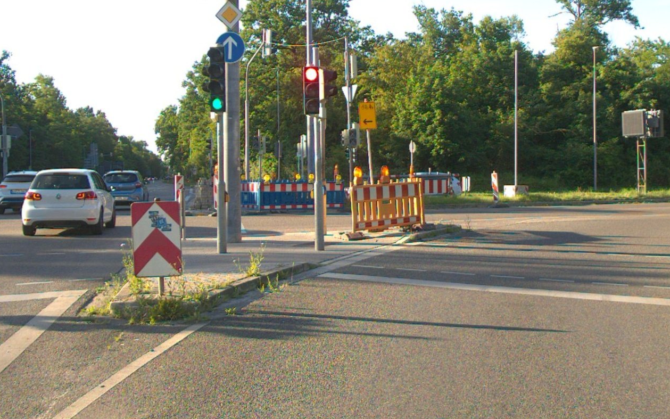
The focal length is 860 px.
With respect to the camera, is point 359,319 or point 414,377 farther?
point 359,319

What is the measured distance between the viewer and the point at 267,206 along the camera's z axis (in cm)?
2923

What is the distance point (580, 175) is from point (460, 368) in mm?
59966

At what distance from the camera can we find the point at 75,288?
1076 cm

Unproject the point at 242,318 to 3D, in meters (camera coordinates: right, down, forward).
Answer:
(-0.92, 1.03, 8.54)

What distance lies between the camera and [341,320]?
862cm

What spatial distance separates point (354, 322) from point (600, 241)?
11092mm

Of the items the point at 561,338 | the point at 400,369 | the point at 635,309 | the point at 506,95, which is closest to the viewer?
the point at 400,369

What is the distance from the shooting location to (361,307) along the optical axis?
9.35 meters

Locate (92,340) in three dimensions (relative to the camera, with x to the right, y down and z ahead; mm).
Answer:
(-2185, 1120, 7791)

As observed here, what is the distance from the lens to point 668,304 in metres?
10.2

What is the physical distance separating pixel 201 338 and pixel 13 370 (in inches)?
66.3

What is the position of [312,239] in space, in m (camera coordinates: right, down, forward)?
(-0.47, 0.59, 17.79)

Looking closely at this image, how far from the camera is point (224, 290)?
9658 mm

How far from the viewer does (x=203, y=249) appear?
15.9 m

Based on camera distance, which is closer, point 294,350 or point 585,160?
point 294,350

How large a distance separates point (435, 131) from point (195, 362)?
5632 cm

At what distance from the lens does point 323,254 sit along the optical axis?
582 inches

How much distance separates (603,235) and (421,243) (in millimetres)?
5062

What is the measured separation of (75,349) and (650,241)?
552 inches

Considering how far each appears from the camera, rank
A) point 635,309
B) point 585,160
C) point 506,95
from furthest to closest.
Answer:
1. point 506,95
2. point 585,160
3. point 635,309

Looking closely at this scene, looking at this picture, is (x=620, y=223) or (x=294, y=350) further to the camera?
(x=620, y=223)

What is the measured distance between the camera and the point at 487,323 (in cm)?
869
